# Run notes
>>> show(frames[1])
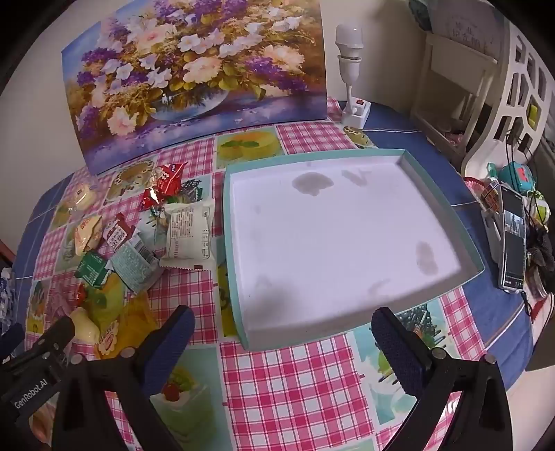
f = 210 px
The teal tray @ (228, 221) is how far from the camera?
227 millimetres
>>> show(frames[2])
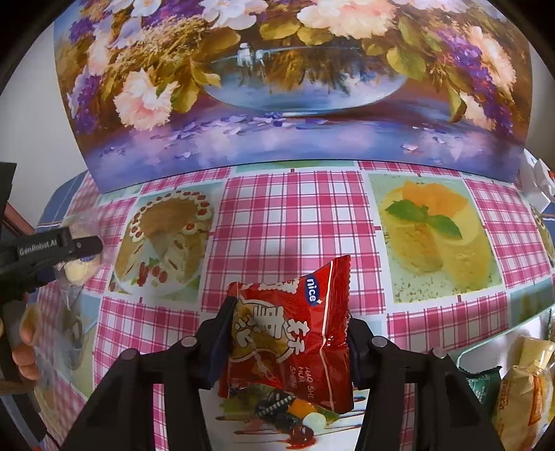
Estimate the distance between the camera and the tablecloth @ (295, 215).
162 millimetres
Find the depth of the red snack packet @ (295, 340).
77 millimetres
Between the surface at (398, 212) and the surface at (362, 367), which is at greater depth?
the surface at (398, 212)
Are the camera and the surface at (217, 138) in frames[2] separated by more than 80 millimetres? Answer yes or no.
yes
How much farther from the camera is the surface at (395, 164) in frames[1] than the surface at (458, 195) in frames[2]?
163 millimetres
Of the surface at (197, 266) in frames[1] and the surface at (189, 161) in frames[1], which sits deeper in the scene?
the surface at (189, 161) in frames[1]
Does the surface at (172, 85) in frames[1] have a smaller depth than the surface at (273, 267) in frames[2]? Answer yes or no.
no
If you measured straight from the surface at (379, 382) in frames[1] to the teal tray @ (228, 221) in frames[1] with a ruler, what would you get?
226 millimetres
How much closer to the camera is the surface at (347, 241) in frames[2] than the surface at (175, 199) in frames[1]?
115 millimetres
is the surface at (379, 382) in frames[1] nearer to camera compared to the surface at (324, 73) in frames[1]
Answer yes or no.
yes
